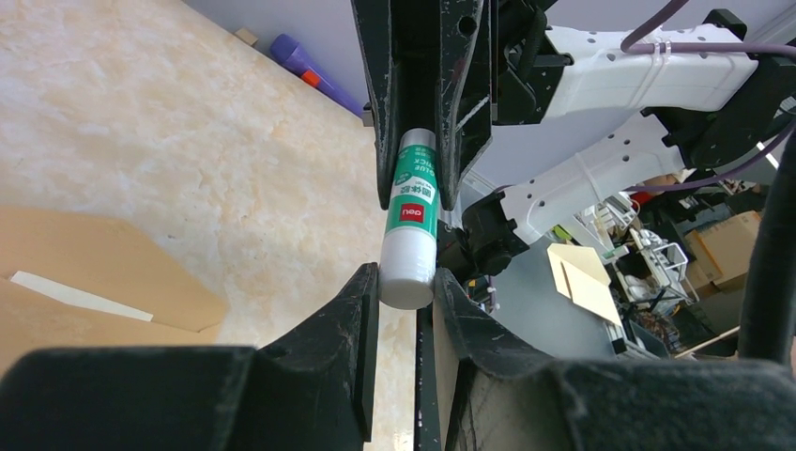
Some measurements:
The glue stick at pixel (407, 267) width (cm)? No need to be exact.
2 centimeters
The envelope at pixel (89, 253) and the glue stick at pixel (407, 267): which is further from the camera?
A. the envelope B. the glue stick
A
